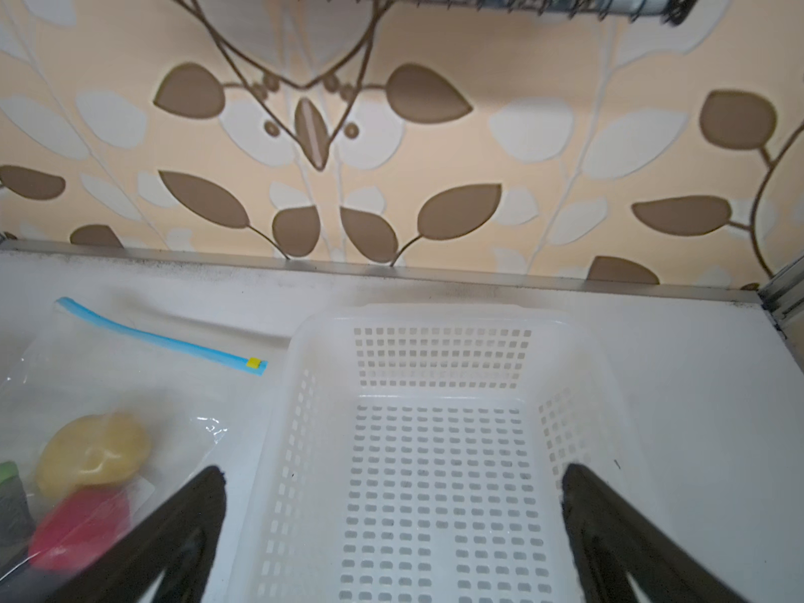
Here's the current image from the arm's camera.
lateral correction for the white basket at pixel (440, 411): Right
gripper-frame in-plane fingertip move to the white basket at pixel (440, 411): Right: 5.2 centimetres; down: 17.5 centimetres
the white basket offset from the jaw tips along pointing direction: 20.2 centimetres
